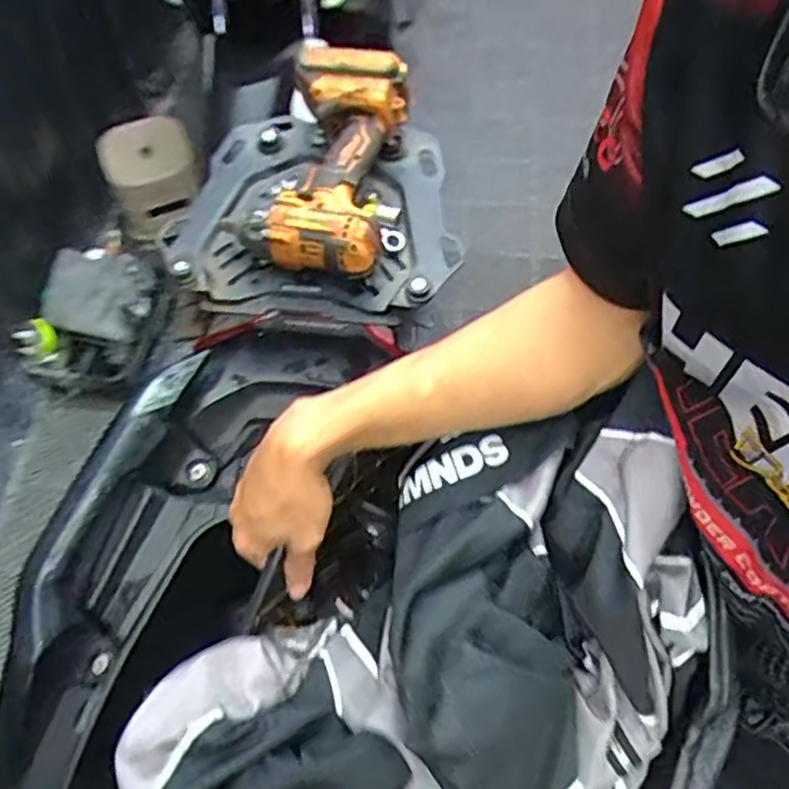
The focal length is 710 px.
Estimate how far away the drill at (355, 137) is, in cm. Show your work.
Edge pixels: (388, 50), (292, 270)
Physical size ≈ 22.7 cm
Apparent size = √((388 − 292)² + (270 − 50)²) = 240 px
Distance from the camera = focal length × physical size / apparent size = 710 × 22.7 / 240 = 67.2 cm
